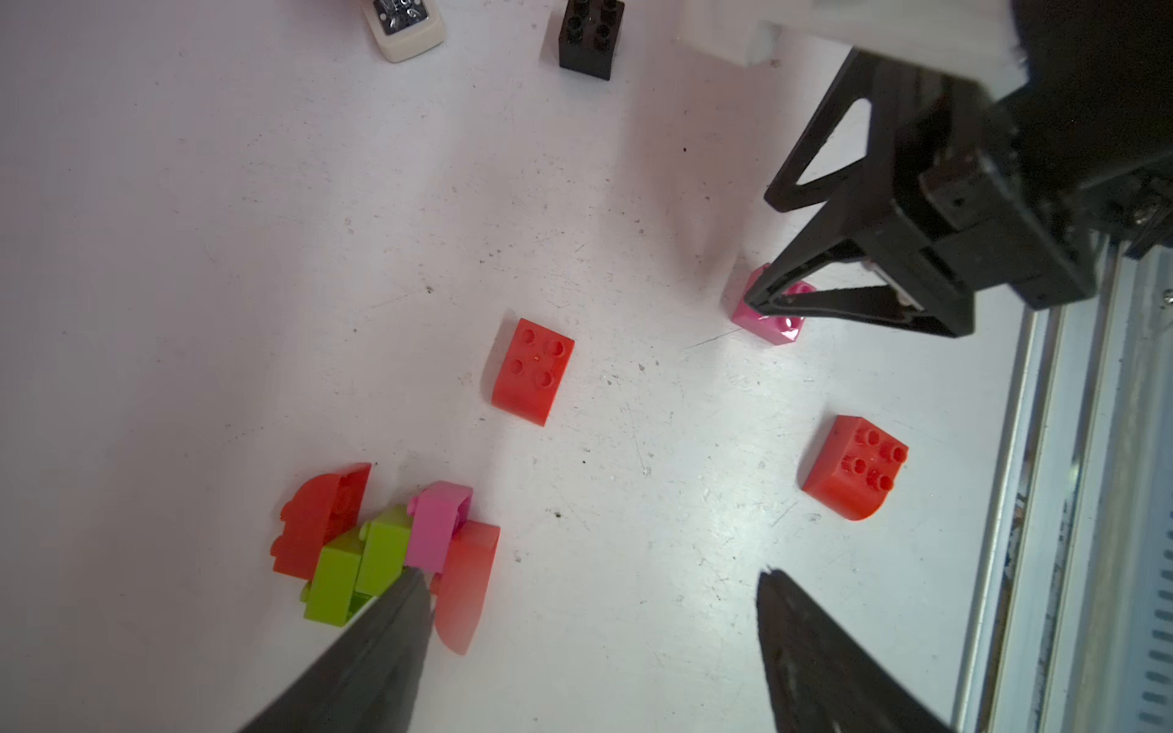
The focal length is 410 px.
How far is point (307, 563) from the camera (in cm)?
19.3
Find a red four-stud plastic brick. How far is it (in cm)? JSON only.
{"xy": [861, 456], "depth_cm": 21.8}
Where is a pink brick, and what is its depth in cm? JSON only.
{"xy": [779, 329], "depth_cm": 22.5}
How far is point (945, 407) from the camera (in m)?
0.245
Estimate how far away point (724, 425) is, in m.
0.237
